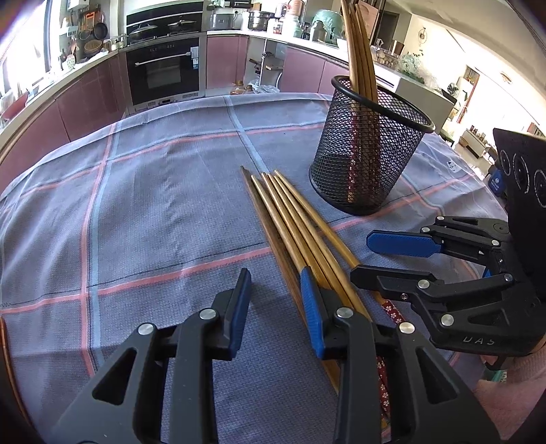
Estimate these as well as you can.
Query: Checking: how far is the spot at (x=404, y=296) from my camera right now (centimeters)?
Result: 9.4cm
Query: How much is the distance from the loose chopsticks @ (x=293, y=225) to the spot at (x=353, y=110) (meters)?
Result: 0.091m
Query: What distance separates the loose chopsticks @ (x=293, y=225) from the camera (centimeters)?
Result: 14.9cm
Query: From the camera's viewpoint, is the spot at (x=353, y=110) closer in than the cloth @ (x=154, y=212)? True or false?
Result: True
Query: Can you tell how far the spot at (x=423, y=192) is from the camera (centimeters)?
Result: 20.7cm
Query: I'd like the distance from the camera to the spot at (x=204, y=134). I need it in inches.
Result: 8.3in
